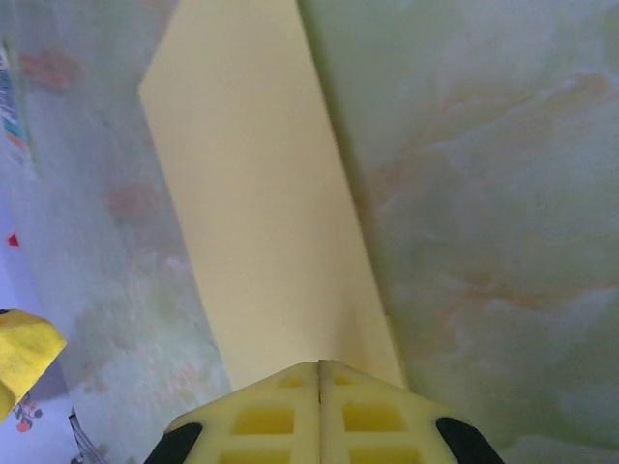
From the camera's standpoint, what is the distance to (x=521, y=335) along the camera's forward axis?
70mm

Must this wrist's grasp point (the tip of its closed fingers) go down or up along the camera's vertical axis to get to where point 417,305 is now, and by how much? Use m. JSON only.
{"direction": "up", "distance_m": 0.020}

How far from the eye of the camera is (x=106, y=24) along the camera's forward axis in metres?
0.162

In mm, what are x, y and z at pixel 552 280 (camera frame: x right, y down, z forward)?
(42, 8, 64)

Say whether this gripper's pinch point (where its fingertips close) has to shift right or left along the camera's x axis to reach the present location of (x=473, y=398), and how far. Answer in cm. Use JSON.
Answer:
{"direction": "right", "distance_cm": 3.3}

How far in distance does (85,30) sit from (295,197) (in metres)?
0.156

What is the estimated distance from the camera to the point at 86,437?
559mm

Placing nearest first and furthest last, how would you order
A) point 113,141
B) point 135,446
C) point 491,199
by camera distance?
point 491,199 < point 113,141 < point 135,446

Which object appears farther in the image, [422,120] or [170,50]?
[170,50]

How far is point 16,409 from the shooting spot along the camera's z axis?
1.986 feet

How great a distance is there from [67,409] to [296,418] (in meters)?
0.775

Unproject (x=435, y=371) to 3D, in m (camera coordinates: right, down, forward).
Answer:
(0.028, 0.032, 0.086)

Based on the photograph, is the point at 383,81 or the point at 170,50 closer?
the point at 383,81

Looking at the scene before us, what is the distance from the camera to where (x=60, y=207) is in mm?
307

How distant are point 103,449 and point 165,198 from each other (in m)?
0.467

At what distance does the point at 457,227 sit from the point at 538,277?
17 millimetres

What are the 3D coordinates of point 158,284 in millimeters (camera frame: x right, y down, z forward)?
(-80, 27, 195)

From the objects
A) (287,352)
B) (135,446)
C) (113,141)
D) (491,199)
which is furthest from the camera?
(135,446)

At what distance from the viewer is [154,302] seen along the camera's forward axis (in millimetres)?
205

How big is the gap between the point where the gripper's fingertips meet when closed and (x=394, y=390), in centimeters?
2.4

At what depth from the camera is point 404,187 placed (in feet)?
0.263

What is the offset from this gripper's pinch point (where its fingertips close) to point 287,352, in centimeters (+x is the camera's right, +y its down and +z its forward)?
(-1.0, 0.4, 3.4)

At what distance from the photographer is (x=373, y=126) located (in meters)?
0.082

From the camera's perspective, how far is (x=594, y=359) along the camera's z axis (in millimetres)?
63

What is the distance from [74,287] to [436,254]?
366 millimetres

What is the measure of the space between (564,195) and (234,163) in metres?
0.091
